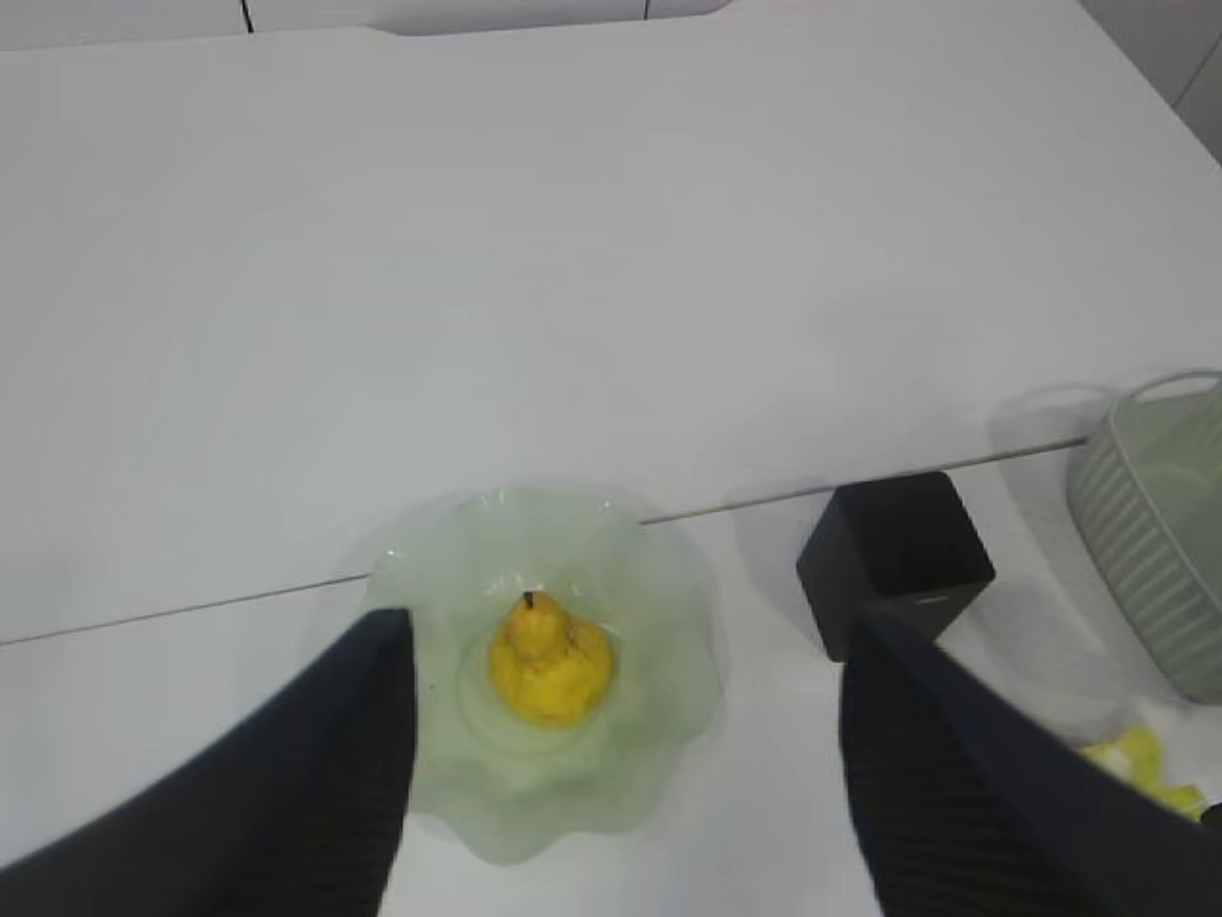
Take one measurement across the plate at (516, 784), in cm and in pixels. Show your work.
Actual size ≈ 21.0 cm
Edges: (513, 489), (587, 830)
Apparent size = sqrt((587 - 513)^2 + (830 - 489)^2) = 349 px
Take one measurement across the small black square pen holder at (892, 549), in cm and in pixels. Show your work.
Actual size ≈ 12.0 cm
Edges: (802, 583), (981, 541)
Apparent size = sqrt((981 - 802)^2 + (583 - 541)^2) = 184 px
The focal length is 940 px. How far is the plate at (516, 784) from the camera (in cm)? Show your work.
Distance from the camera = focal length * actual size / apparent size = 940 * 21.0 / 349 = 56.6 cm
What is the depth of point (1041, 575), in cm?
66.2
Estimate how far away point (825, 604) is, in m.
0.604
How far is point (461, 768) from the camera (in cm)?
55.0
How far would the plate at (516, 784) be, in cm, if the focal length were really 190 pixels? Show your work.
Distance from the camera = focal length * actual size / apparent size = 190 * 21.0 / 349 = 11.4 cm
